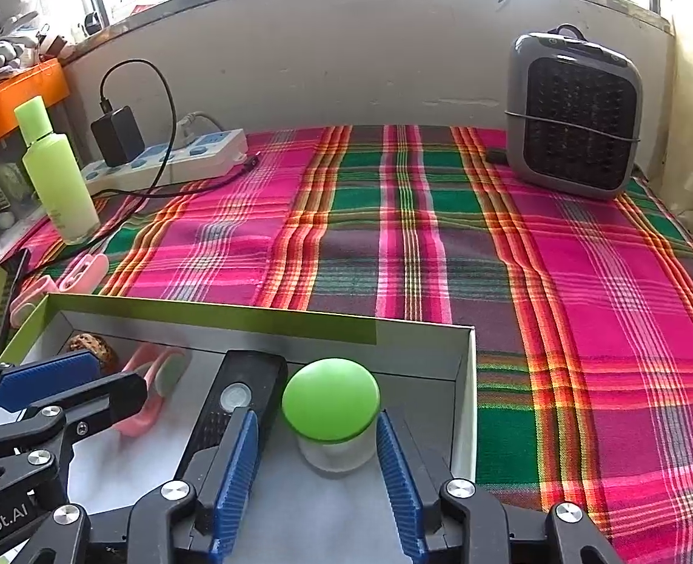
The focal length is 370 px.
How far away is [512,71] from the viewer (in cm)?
24.0

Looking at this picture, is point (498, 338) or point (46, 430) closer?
point (46, 430)

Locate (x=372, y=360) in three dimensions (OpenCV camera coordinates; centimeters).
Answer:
(1.1, 3.3, 15.5)

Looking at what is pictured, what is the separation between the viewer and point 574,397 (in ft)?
0.460

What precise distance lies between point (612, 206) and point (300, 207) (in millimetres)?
269

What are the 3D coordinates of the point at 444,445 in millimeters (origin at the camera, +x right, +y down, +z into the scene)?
(39, 63, 132)

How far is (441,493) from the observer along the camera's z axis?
0.245 ft

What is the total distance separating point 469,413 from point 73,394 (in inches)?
5.37

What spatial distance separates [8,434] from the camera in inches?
2.59

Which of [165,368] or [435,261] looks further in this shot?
[435,261]

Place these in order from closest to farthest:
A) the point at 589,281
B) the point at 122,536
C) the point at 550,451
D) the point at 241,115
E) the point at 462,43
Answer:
1. the point at 122,536
2. the point at 550,451
3. the point at 589,281
4. the point at 462,43
5. the point at 241,115

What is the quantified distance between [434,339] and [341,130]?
33.1 cm

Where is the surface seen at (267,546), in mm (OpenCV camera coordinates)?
(-27, 94, 107)

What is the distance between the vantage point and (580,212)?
0.255 metres

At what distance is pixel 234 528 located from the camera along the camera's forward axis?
0.232ft

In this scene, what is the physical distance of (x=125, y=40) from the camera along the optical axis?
1.336 ft

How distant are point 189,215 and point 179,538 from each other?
0.906 feet

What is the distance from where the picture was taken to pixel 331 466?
0.125 meters

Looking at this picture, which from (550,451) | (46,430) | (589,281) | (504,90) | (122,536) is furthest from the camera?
(504,90)

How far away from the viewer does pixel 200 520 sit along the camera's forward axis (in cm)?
6.4

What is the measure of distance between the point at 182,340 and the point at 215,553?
132 millimetres

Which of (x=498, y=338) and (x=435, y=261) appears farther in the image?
(x=435, y=261)

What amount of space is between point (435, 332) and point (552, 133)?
0.217 m
